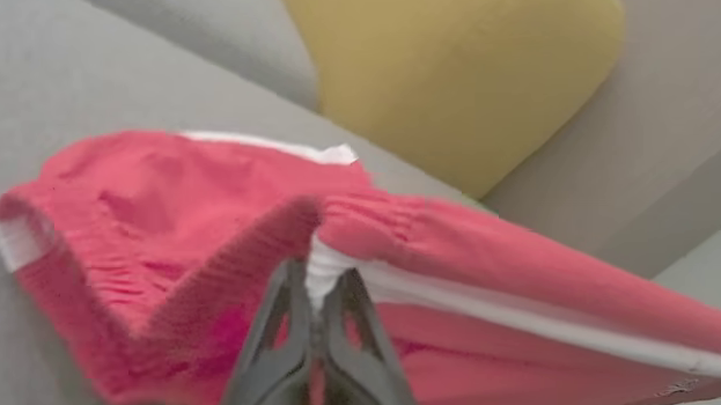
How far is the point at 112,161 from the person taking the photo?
227mm

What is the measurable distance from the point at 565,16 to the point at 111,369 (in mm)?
724

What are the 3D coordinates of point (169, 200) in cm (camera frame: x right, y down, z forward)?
(-8.0, -0.1, 23.2)

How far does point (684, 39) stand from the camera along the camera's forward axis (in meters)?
0.857

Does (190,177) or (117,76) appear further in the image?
(117,76)

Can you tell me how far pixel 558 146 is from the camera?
0.942 meters

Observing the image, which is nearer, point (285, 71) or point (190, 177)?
point (190, 177)

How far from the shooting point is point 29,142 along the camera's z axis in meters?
0.243

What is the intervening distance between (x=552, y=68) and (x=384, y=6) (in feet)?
0.804

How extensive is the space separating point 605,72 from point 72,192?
0.826 metres

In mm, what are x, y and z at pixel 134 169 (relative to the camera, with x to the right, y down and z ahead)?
(-92, -14, 225)

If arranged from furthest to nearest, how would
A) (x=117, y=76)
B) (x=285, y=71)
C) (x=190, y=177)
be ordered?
(x=285, y=71) → (x=117, y=76) → (x=190, y=177)

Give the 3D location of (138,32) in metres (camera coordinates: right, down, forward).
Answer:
(-0.163, -0.125, 0.408)

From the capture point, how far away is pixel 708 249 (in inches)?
39.40

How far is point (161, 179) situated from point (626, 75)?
846 millimetres

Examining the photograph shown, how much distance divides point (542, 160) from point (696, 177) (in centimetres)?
21.9

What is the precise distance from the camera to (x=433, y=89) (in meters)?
0.762

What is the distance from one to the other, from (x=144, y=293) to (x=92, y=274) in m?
0.017

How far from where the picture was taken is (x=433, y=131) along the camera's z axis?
2.631ft

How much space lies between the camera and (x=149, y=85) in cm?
35.4

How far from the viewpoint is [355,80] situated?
806 mm

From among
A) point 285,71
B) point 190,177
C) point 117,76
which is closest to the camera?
point 190,177
